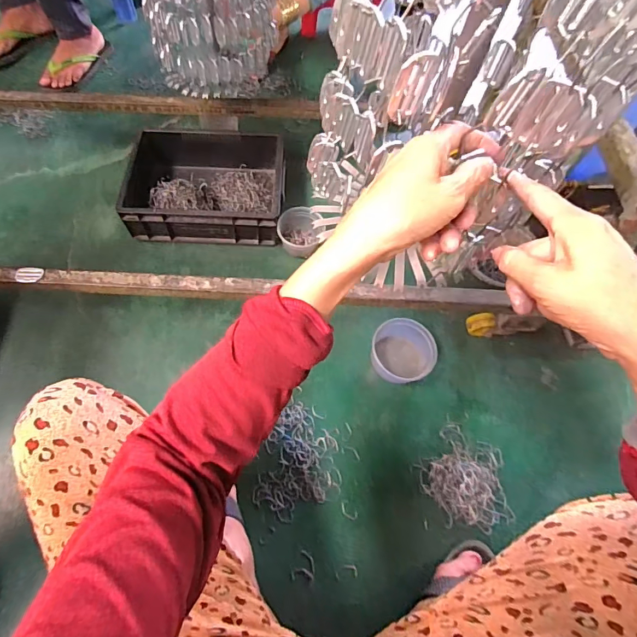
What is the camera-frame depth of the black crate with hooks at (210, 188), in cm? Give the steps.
Edge pixels: (120, 189), (284, 188)
Actual span parallel to the image plane ~ 37.6 cm
Span in pixels = sqrt((284 - 120)**2 + (189 - 188)**2) = 164 px
Focal length ~ 420 px
Depth = focal length * actual span / span in pixels = 420 * 37.6 / 164 = 96.3 cm
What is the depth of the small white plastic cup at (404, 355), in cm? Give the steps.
Edge pixels: (404, 317), (404, 384)
Actual span parallel to the image plane ~ 12.5 cm
Span in pixels = 384 - 317 = 67 px
Depth = focal length * actual span / span in pixels = 420 * 12.5 / 67 = 78.4 cm
